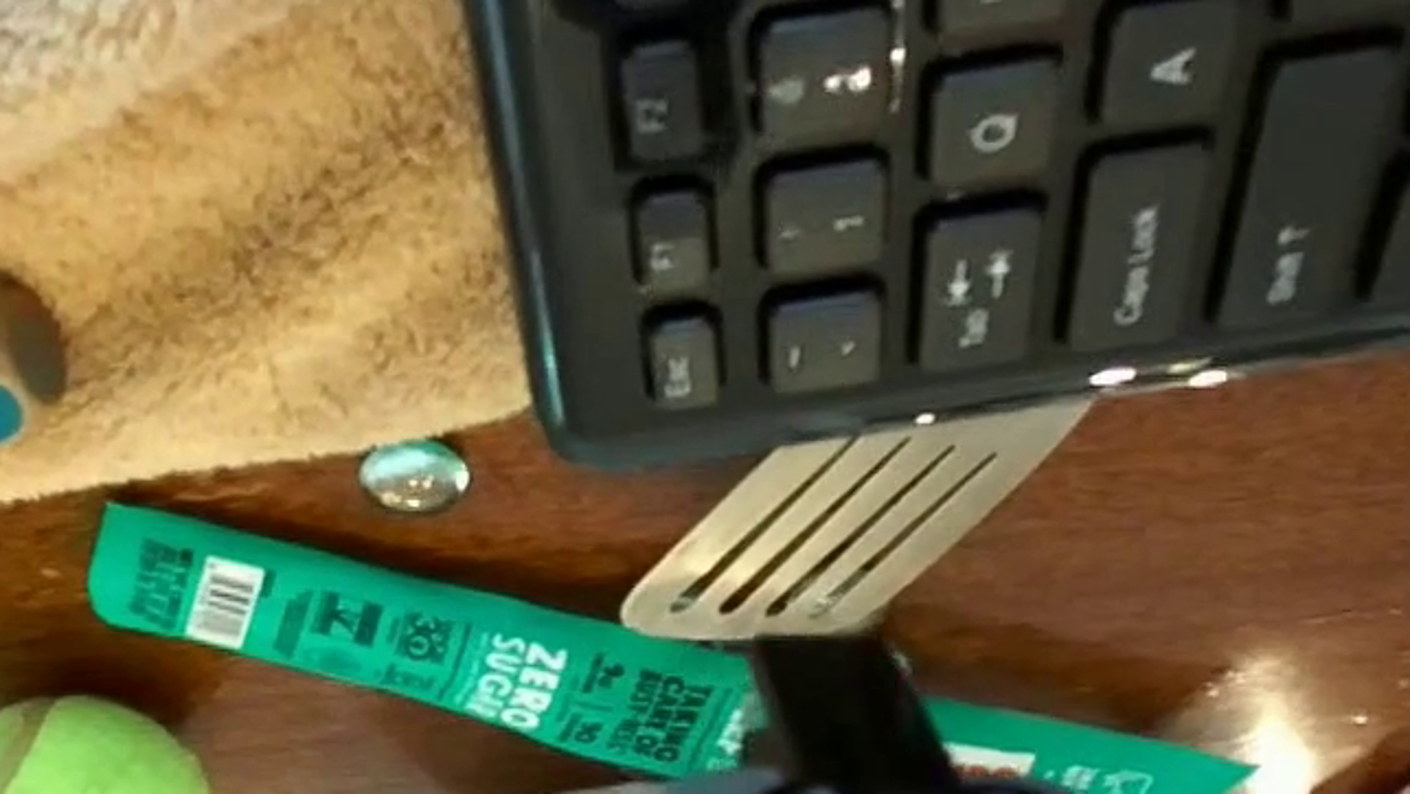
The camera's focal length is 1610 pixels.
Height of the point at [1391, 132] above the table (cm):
4.2
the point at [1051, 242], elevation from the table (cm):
4.5
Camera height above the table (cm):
19.7
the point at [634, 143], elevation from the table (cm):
4.9
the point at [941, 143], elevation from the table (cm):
4.8
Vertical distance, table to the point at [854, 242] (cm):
4.9
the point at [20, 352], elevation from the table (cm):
1.9
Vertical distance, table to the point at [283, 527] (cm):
0.0
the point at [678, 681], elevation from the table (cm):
1.6
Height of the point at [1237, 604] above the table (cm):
0.0
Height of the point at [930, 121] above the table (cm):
4.7
